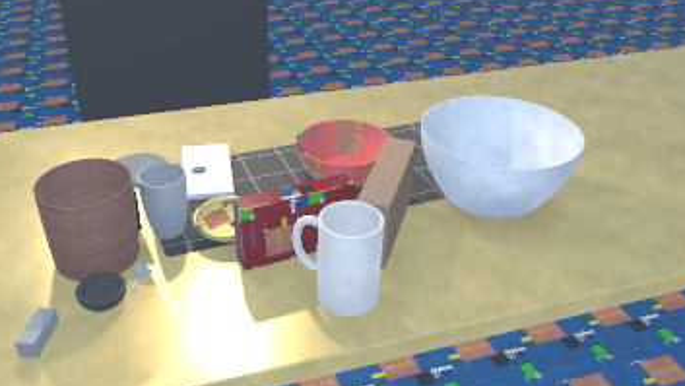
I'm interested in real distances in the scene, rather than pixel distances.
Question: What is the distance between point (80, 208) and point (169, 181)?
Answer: 153 millimetres

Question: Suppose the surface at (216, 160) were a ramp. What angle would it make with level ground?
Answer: 1°

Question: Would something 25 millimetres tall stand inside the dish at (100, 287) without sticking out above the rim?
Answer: No

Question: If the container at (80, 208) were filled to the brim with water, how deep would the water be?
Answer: 102 millimetres

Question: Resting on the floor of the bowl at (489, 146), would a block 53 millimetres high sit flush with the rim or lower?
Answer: Yes

